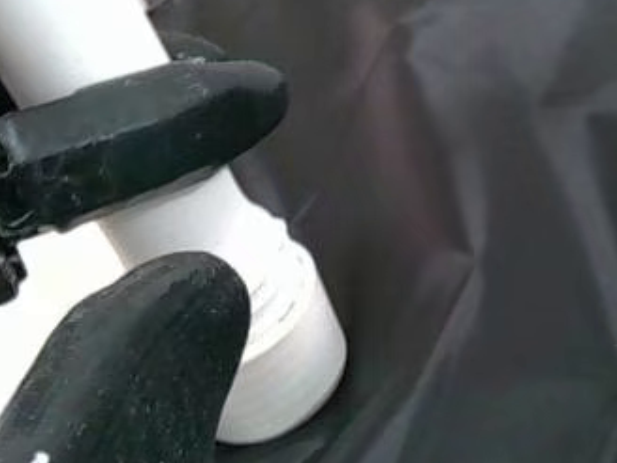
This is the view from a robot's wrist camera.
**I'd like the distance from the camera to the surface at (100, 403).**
71 millimeters

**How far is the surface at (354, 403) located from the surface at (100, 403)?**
182 millimeters

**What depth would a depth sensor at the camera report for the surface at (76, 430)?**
67 millimeters

